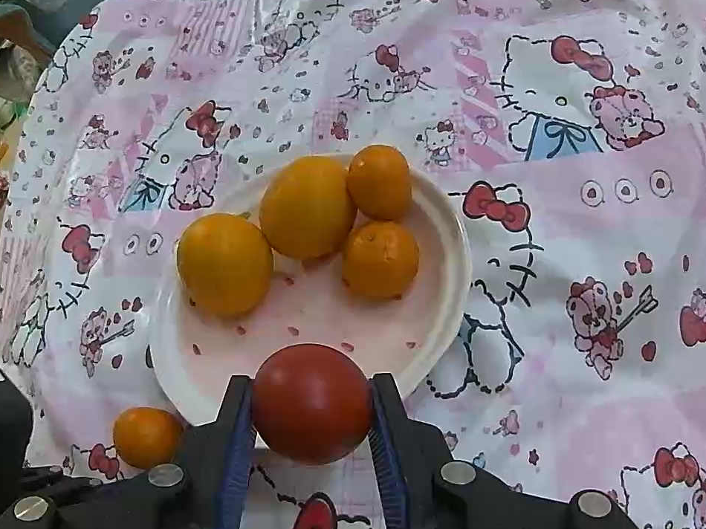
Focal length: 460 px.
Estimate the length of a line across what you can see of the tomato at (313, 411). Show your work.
Real span ≈ 3.2 cm
Edge pixels: (306, 343), (319, 465)
Span in the image = √((319 − 306)² + (465 − 343)²) = 123 px
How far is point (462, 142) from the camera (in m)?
0.285
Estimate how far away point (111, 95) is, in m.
0.471
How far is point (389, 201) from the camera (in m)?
0.252
